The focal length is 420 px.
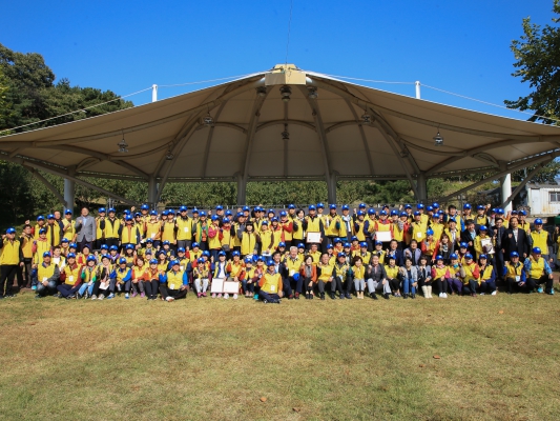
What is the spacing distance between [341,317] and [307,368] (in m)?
2.52

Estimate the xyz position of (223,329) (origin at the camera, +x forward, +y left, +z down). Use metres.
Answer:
(6.46, 0.86, 1.81)

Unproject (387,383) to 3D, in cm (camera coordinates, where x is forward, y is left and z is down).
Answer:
(439, -111, 179)

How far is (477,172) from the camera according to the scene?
18.0 metres

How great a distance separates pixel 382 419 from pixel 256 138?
16.0 m

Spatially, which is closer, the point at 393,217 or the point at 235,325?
the point at 235,325

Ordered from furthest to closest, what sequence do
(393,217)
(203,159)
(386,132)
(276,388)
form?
(203,159), (386,132), (393,217), (276,388)

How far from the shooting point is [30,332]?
21.3 ft

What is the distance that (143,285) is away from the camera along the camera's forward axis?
375 inches

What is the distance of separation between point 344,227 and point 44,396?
7.74 metres

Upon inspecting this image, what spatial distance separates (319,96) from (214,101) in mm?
4016

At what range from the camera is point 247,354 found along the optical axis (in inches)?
209

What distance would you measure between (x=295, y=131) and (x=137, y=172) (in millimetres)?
7548

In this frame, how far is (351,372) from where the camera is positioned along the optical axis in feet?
15.4

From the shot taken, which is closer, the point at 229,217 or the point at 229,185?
the point at 229,217

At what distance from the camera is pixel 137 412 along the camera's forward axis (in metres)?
3.83

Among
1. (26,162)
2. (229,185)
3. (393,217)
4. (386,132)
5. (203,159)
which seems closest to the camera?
(393,217)

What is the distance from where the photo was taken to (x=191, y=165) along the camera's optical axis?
20.2 m

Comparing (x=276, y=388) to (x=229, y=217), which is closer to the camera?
(x=276, y=388)

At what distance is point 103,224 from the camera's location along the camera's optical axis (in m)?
10.9

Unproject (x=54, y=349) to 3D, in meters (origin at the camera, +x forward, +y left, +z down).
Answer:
(5.63, 2.98, 1.83)

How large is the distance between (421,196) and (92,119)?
48.5 ft

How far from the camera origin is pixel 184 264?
984cm
